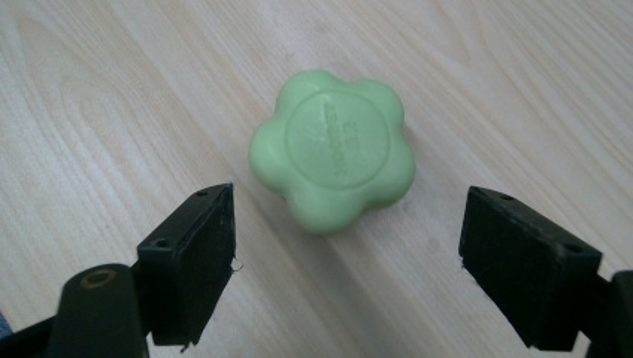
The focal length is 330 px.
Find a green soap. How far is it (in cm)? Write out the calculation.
Position in the image: (330, 155)
Opposite edges: (283, 89), (389, 204)
Apparent size = sqrt((389 - 283)^2 + (204 - 89)^2) = 156 px
True size ≈ 6.1 cm
Distance from the camera = focal length * true size / apparent size = 330 * 6.1 / 156 = 12.9 cm
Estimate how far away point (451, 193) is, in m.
0.159
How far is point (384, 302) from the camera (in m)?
0.146
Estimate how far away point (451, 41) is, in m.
0.175
